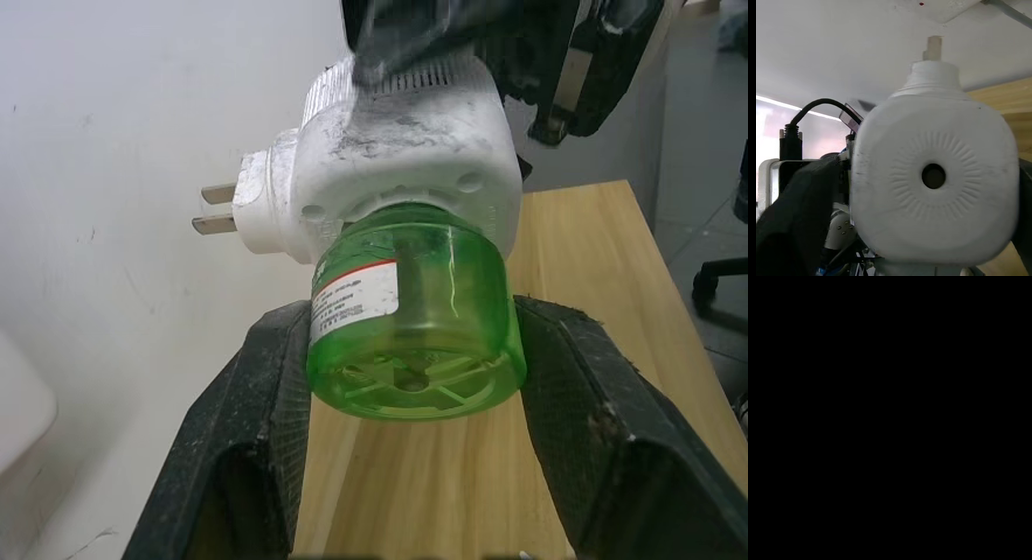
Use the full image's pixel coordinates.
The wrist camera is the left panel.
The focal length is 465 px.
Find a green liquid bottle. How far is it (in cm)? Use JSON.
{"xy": [415, 310], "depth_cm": 7.3}
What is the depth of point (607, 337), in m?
0.073
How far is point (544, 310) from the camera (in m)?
0.083
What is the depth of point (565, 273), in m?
0.416
